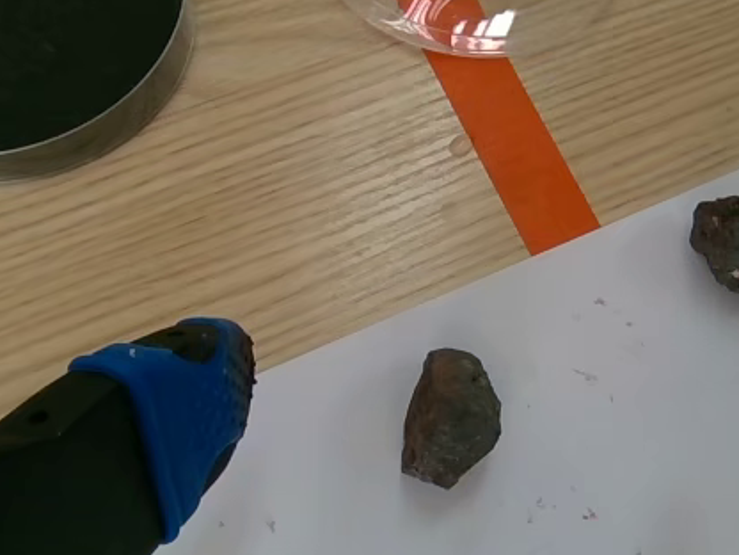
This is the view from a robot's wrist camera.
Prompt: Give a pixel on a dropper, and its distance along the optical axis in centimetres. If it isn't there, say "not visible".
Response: not visible

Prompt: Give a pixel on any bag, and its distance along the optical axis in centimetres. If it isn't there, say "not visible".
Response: not visible

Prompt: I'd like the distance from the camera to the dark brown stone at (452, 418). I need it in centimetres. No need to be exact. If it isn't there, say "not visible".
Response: Roughly 13 cm from the viewpoint.

